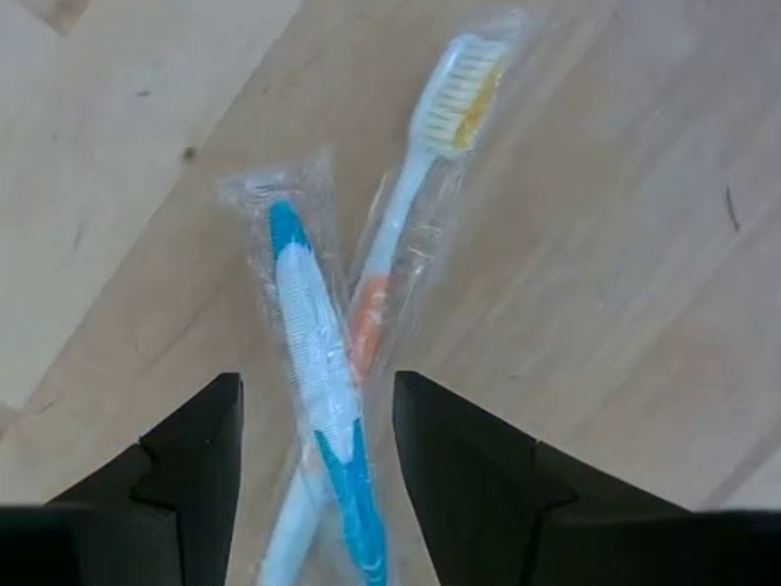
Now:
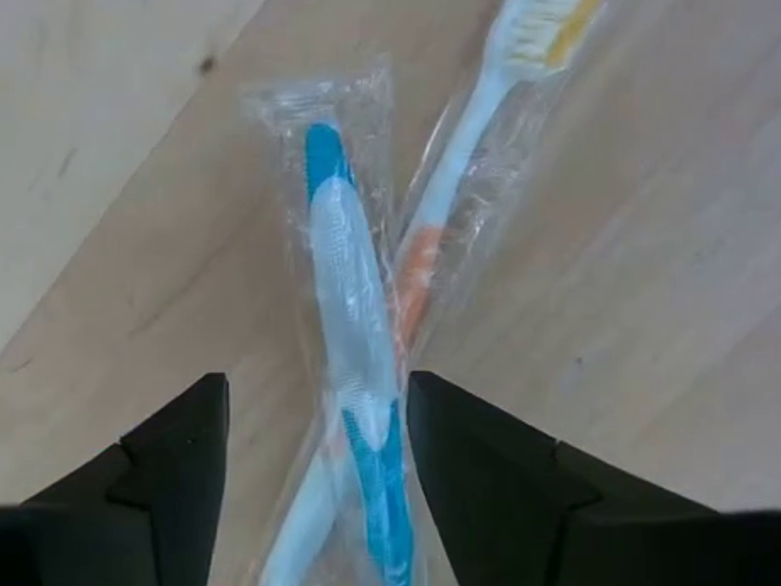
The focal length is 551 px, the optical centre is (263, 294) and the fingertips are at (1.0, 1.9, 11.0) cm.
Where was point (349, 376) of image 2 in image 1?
[318, 402]
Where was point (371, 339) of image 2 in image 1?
[332, 371]
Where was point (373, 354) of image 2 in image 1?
[335, 383]
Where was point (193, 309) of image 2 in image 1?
[186, 352]
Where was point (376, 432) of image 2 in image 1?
[343, 447]
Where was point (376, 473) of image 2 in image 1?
[345, 481]
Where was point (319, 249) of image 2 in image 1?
[285, 301]
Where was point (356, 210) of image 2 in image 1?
[312, 268]
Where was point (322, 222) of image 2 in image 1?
[286, 279]
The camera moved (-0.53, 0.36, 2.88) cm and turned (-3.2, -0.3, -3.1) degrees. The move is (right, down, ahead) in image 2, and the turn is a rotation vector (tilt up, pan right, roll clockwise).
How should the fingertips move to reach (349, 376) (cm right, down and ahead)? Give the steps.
Match in image 1: (318, 402)
Lens distortion: small
Without the rotation = (318, 402) rotated by (3.2, 0.3, 3.1) degrees = (315, 373)
Shift in x = 315 - 349 = -34 px
Pixels from centre = 315 - 263 = 52 px
Depth = (focal length * move right - pixels from centre * move ahead) / shift = (551 * (-0.53) - 52 * 2.88) / (-34) = (-292.03 - 149.76) / (-34) = -441.79 / (-34) = 13.0 cm
Right of the camera = (x - centre x) * depth / focal length = (349 - 263) * 13.0 / 551 = 2.0 cm
Down from the camera = (y - centre y) * depth / focal length = (376 - 294) * 13.0 / 551 = 1.9 cm
Offset = (right, down, depth) - fingertips = (2.0, 1.9, 13.0) - (1.0, 1.9, 11.0) = (1.0, 0.0, 2.0) cm
Is that point where the fingertips would close? no
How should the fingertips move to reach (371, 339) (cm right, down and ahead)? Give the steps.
Match in image 1: (332, 371)
Lens distortion: small
Without the rotation = (332, 371) rotated by (3.2, 0.3, 3.1) degrees = (331, 344)
Shift in x = 331 - 371 = -40 px
Pixels from centre = 331 - 263 = 68 px
Depth = (focal length * move right - pixels from centre * move ahead) / shift = (551 * (-0.53) - 68 * 2.88) / (-40) = (-292.03 - 195.84) / (-40) = -487.87 / (-40) = 12.2 cm
Right of the camera = (x - centre x) * depth / focal length = (371 - 263) * 12.2 / 551 = 2.4 cm
Down from the camera = (y - centre y) * depth / focal length = (339 - 294) * 12.2 / 551 = 1.0 cm
Offset = (right, down, depth) - fingertips = (2.4, 1.0, 12.2) - (1.0, 1.9, 11.0) = (1.4, -0.9, 1.2) cm
Is that point where the fingertips would close? maybe
